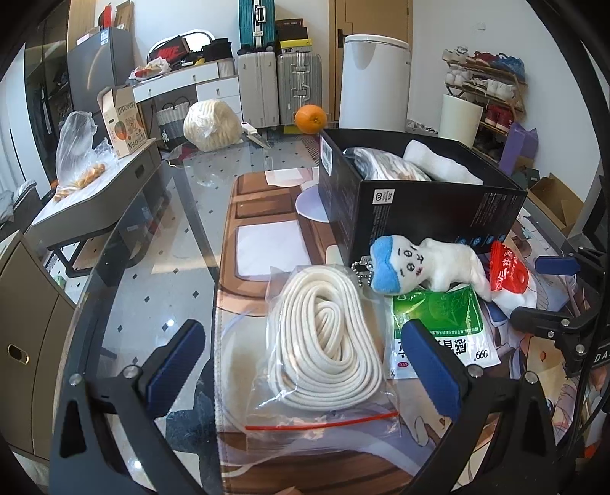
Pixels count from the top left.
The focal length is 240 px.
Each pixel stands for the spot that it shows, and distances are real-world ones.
How far from the spot at pixel (x=164, y=151) is the spot at pixel (x=218, y=80)?
Answer: 88.1 cm
The green packet is how far from the camera? Write N/A for anything that's not in the picture.
Answer: 12.5 cm
Of the two, the spot at pixel (x=116, y=222) and the spot at pixel (x=234, y=434), which is closest to the camera?
Answer: the spot at pixel (x=234, y=434)
From this vantage point, how far off is the black box at pixel (x=427, y=206)? Write N/A for anything that's not in the picture.
Answer: 13.4 cm
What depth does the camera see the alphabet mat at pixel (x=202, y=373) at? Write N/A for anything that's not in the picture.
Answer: N/A
